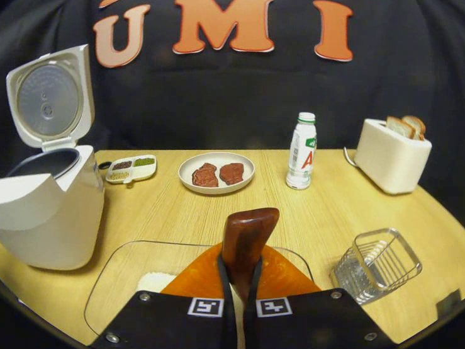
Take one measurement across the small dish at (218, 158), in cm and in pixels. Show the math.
Real size ≈ 20.6 cm
Edge pixels: (179, 173), (253, 173)
Size in pixels = 253 - 179 = 74 px
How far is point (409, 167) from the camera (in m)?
0.34
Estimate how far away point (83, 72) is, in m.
0.28
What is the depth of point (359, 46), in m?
0.56
